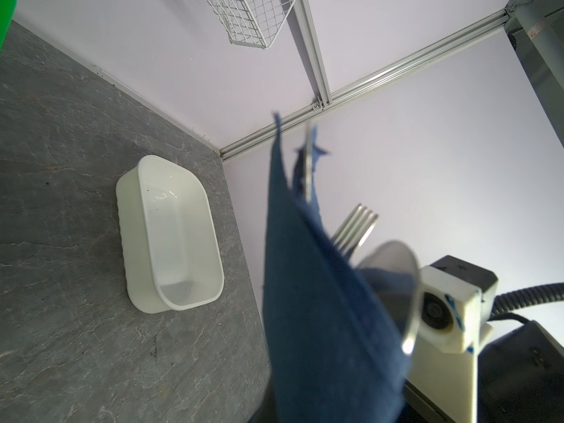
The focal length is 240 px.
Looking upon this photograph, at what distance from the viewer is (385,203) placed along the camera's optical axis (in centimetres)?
69.5

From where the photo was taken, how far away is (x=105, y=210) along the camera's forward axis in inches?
15.07

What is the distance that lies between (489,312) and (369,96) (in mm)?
753

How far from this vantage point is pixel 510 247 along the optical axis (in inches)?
22.96

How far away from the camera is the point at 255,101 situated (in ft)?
2.27

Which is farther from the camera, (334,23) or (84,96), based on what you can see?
(334,23)

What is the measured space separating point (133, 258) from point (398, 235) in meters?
0.64

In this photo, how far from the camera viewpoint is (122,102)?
491 mm

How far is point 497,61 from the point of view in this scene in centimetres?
63.3

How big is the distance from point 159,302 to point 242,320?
301mm

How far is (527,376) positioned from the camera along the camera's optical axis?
0.491ft

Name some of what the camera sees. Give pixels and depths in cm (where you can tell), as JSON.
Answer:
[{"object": "white oval plastic tub", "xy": [131, 235], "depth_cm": 37.6}, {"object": "thin silver metal knife", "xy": [308, 164]}]

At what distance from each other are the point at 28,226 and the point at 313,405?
14.79 inches

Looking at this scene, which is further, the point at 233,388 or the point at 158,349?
the point at 233,388

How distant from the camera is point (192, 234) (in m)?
0.52

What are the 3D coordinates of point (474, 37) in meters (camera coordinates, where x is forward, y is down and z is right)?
(0.644, -0.477, 0.566)

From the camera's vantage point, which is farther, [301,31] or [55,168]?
[301,31]

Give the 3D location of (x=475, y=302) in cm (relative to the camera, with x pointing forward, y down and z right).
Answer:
(10.8, 4.1, 9.4)
